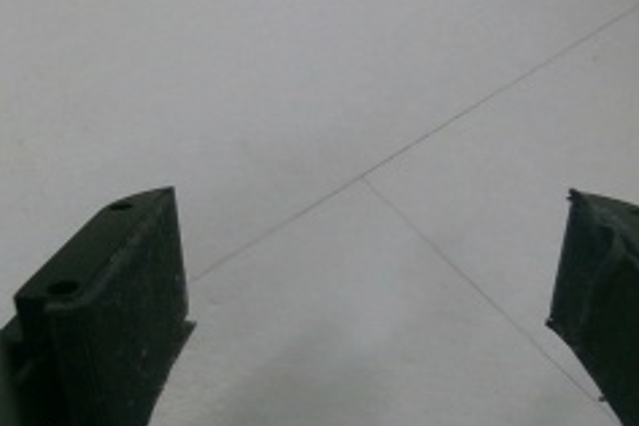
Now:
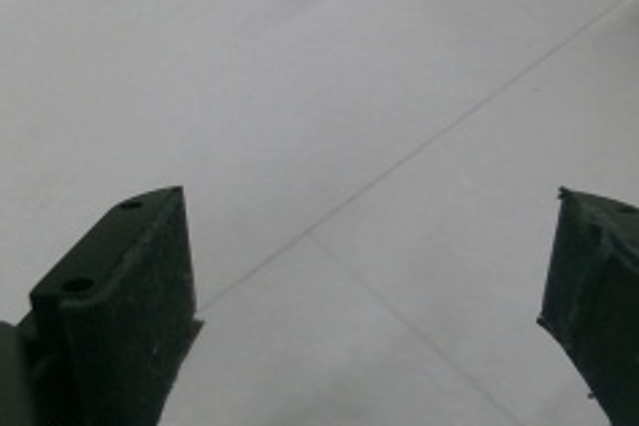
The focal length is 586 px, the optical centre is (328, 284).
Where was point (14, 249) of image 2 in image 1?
[49, 175]
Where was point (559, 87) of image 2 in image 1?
[612, 64]
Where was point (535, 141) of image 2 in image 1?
[587, 115]
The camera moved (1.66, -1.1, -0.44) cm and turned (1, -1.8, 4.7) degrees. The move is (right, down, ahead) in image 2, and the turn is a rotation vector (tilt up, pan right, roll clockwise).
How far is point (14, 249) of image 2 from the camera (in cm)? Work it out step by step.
Match in image 1: (49, 175)
Lens distortion: small
With the camera's turn undone = (49, 175) rotated by (-1, 1.8, -4.7) degrees = (65, 209)
Shift in x = 65 - 14 = 51 px
Pixels from centre = 65 - 328 = -263 px
Depth = (focal length · move right - pixels from centre · move ahead) / shift = (586 · 1.66 - (-263) · (-0.44)) / 51 = (972.76 - 115.72) / 51 = 857.04 / 51 = 16.8 cm
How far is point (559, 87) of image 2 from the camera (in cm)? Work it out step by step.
Match in image 1: (612, 64)
Lens distortion: small
With the camera's turn undone = (612, 64) rotated by (-1, 1.8, -4.7) degrees = (614, 49)
Shift in x = 614 - 559 = 55 px
Pixels from centre = 614 - 328 = 286 px
Depth = (focal length · move right - pixels from centre · move ahead) / shift = (586 · 1.66 - 286 · (-0.44)) / 55 = (972.76 - (-125.84)) / 55 = 1098.6 / 55 = 20.0 cm
